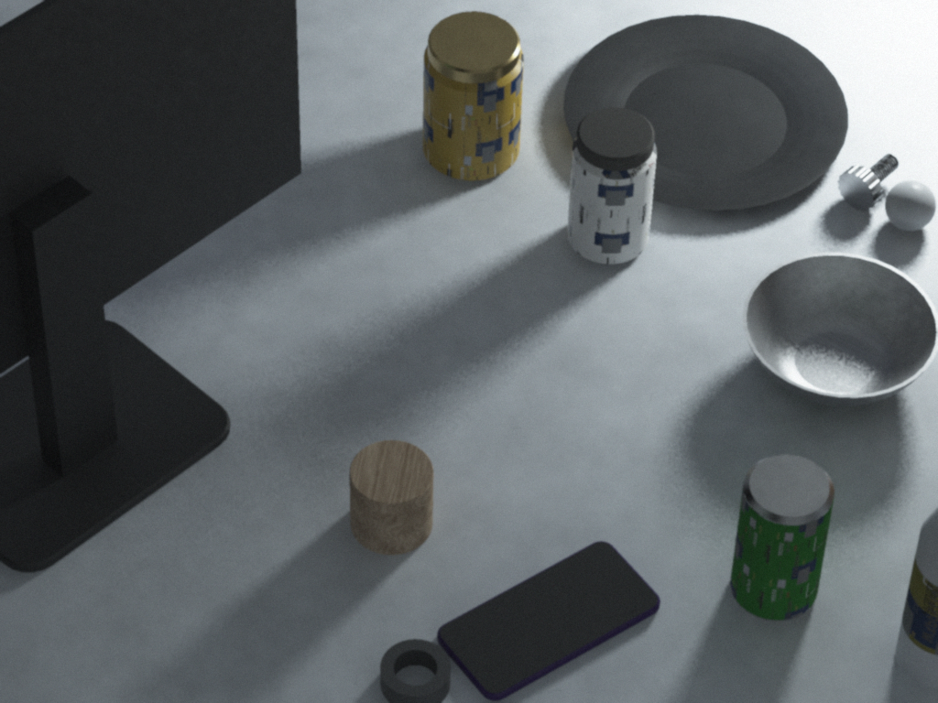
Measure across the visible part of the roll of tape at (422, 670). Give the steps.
True size ≈ 5.1 cm
Edges: (380, 670), (450, 670)
Size in pixels = 450 − 380 = 70 px
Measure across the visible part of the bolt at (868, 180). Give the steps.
True size ≈ 5.8 cm
Edges: (845, 201), (895, 157)
Size in pixels = √((895 − 845)² + (201 − 157)²) = 67 px
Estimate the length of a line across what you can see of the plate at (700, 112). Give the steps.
True size ≈ 24.5 cm
Edges: (564, 112), (847, 112)
Size in pixels = 847 − 564 = 283 px
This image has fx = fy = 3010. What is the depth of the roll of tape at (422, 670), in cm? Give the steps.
Distance = focal length × true size / size in pixels = 3010 × 5.1 / 70 = 219.3 cm
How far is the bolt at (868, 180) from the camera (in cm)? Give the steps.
Distance = focal length × true size / size in pixels = 3010 × 5.8 / 67 = 260.6 cm
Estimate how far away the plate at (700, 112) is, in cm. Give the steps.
Distance = focal length × true size / size in pixels = 3010 × 24.5 / 283 = 260.6 cm
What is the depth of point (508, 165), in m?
2.56
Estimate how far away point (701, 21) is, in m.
2.68
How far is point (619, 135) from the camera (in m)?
2.42
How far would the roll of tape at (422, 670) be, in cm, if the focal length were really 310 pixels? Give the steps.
Distance = focal length × true size / size in pixels = 310 × 5.1 / 70 = 22.6 cm
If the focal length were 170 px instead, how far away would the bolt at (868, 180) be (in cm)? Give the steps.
Distance = focal length × true size / size in pixels = 170 × 5.8 / 67 = 14.7 cm
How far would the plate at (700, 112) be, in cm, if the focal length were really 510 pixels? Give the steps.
Distance = focal length × true size / size in pixels = 510 × 24.5 / 283 = 44.2 cm
